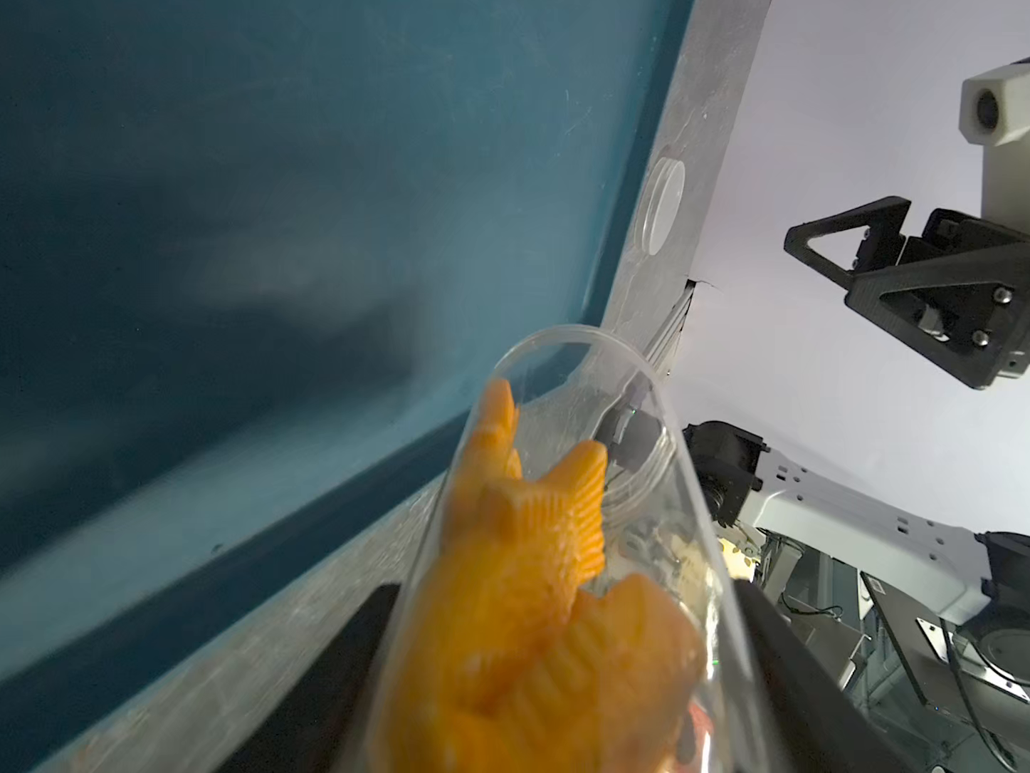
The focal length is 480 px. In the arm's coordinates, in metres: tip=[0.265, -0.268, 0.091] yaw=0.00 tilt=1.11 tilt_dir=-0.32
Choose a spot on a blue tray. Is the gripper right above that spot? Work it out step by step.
Blue tray: at (255, 165)
Where the gripper would land: (304, 464)
Gap right in the image ≈ 0.015 m (measured parallel to the ground, though from here the point appears left of the landing spot)
Gap up in the image ≈ 0.067 m
Image right, in the arm's axes = (cos(yaw), sin(yaw)) = (cos(0.00), sin(0.00)) = (1.000, 0.000)
Image up, in the arm's axes = (-sin(yaw), cos(yaw)) = (0.000, 1.000)
Move = gap right × image right + gap up × image up = 0.015 × (1.000, 0.000) + 0.067 × (0.000, 1.000) = (0.015, 0.067) m
Goal = tip + move = (0.265, -0.268) + (0.015, 0.067) = (0.280, -0.201) m
Distance to move = √(0.015² + 0.067²) = 0.069 m
Lined up (within 0.02 m)? 0.069 ≥ 0.02, so no
